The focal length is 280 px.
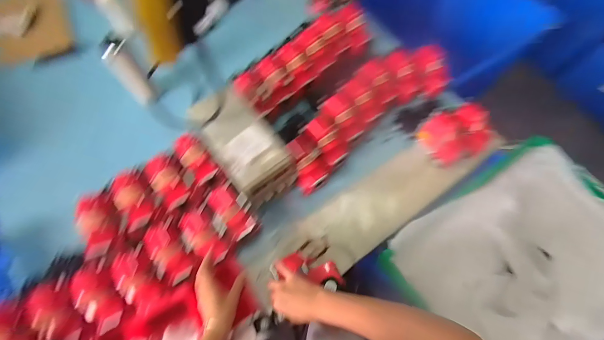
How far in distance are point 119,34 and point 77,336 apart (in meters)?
0.704

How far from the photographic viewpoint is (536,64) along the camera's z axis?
190.7 centimetres

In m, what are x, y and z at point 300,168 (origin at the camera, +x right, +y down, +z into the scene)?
(-0.004, -0.004, 0.664)

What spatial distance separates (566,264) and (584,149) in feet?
5.982

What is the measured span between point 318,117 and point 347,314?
1.482ft

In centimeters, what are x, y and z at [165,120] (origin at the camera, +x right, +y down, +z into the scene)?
(-56.9, -20.7, 115.2)

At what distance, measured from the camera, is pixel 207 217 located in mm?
647

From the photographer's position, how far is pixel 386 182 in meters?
0.737

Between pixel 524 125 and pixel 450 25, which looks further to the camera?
pixel 524 125

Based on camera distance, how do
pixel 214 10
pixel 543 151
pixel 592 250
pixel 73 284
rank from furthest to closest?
pixel 214 10 > pixel 543 151 > pixel 592 250 > pixel 73 284

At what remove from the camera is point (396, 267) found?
0.607 m

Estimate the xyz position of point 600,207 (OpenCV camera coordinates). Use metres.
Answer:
(0.691, 0.087, 0.643)

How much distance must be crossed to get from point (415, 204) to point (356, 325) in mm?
415

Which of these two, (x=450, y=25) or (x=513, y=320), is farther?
(x=450, y=25)

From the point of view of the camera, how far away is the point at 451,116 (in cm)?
69.9

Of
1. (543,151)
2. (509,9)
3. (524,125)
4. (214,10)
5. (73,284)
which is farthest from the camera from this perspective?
(524,125)

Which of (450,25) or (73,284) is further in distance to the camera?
(450,25)

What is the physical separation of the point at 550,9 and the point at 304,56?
1958mm

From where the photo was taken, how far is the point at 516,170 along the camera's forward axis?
753mm

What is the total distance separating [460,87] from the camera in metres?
1.137

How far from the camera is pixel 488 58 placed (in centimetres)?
110.0

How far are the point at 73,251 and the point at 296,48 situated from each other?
0.787 meters

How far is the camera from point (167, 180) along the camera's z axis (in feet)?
2.059
